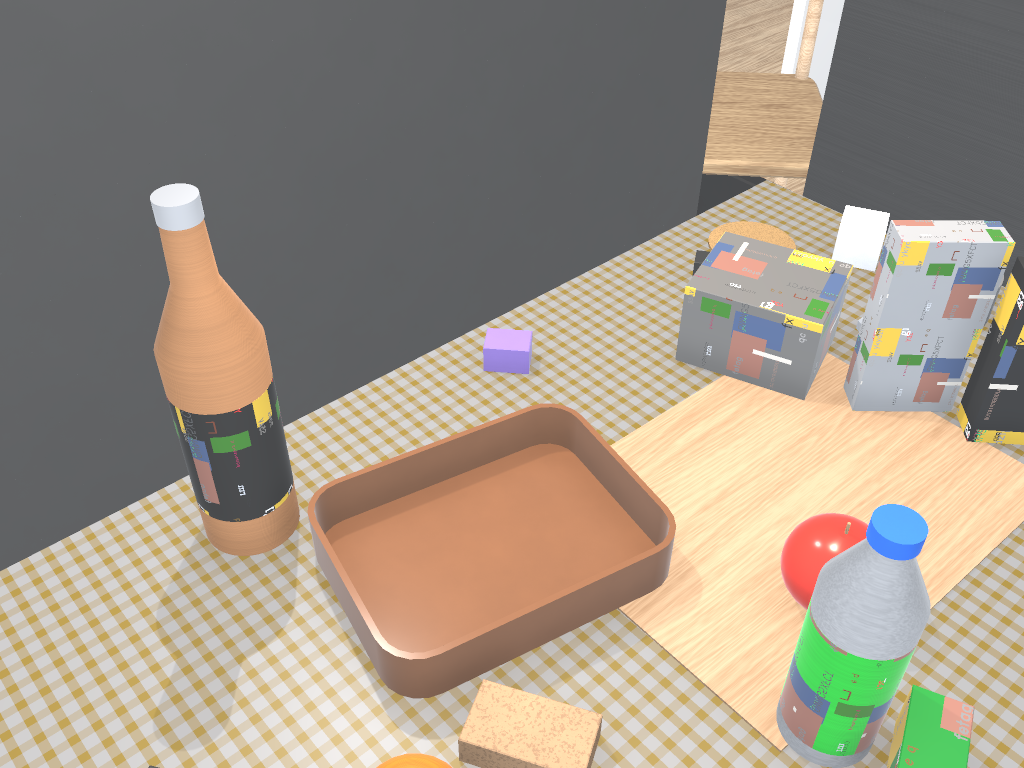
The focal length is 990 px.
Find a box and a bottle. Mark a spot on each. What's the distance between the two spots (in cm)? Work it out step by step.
Box: pixel (926, 313), depth ≈ 84.6 cm
Bottle: pixel (220, 389), depth ≈ 67.7 cm
Difference in the image plane ≈ 55.8 cm
Depth difference = 84.6 − 67.7 = 16.9 cm
Total distance = √(difference in the image plane² + depth difference²) = √(55.8² + 16.9²) = 58.3 cm
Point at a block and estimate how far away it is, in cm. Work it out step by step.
Position in the image: (861, 237)
Edges: (853, 266), (867, 209)
Apparent size = √((867 − 853)² + (266 − 209)²) = 59 px
Actual size ≈ 6.5 cm
Depth = focal length × actual size / apparent size = 990 × 6.5 / 59 = 109.1 cm
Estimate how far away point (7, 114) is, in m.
0.717
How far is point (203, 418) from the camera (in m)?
0.691
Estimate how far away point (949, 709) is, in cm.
63.1
